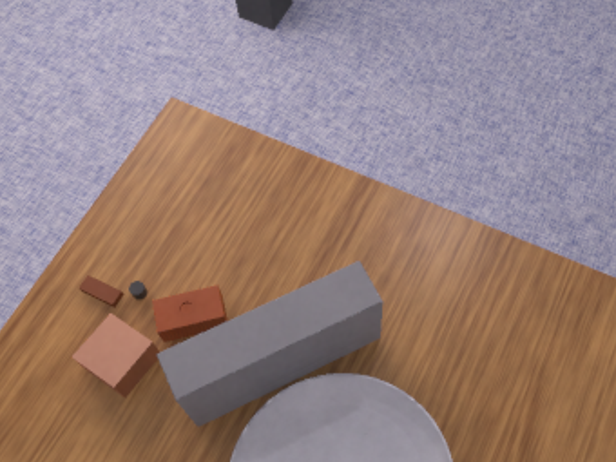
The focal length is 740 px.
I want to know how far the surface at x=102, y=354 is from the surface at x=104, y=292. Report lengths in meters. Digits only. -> 0.095
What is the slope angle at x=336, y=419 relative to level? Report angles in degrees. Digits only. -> 0
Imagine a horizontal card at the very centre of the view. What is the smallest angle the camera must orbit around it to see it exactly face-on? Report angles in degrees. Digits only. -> 29
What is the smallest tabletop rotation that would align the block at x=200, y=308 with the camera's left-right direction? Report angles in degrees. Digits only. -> 13
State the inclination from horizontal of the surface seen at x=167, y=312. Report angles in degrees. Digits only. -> 0
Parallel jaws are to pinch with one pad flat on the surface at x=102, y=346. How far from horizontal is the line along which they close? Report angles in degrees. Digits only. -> 90
